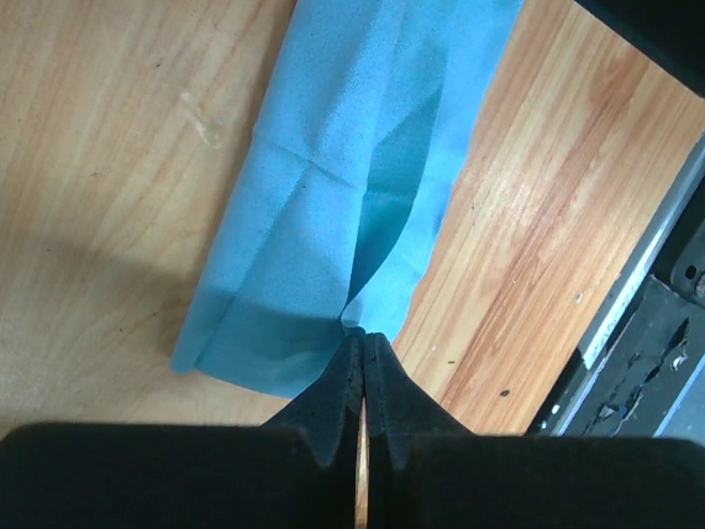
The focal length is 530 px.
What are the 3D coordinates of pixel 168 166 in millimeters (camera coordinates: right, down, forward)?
(-40, -21, 118)

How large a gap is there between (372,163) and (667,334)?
220 mm

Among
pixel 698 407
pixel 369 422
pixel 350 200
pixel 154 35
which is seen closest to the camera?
pixel 369 422

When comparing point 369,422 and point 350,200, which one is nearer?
point 369,422

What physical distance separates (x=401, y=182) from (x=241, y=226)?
0.045 metres

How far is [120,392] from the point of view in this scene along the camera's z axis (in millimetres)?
133

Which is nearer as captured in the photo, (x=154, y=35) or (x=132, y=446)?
(x=132, y=446)

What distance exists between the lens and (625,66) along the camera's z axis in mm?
180

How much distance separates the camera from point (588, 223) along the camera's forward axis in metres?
0.204

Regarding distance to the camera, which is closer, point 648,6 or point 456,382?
point 648,6

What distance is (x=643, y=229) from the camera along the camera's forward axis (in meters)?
0.226

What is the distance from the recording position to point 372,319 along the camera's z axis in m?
0.155

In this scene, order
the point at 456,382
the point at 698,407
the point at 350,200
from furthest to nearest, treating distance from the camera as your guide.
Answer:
the point at 698,407, the point at 456,382, the point at 350,200

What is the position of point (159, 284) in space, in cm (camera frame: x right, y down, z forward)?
(-4.5, 0.5, 12.7)

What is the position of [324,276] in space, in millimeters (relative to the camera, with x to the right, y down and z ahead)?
(-7, 3, 132)

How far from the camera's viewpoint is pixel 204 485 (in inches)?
1.22

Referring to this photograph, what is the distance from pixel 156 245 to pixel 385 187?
2.32 inches

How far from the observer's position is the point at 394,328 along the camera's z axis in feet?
0.542

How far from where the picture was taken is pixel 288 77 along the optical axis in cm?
11.6

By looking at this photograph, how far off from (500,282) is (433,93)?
7.9 centimetres

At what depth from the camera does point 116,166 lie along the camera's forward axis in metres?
0.112

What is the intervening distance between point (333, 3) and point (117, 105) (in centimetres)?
5.0

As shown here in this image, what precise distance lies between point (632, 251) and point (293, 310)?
16.8 centimetres
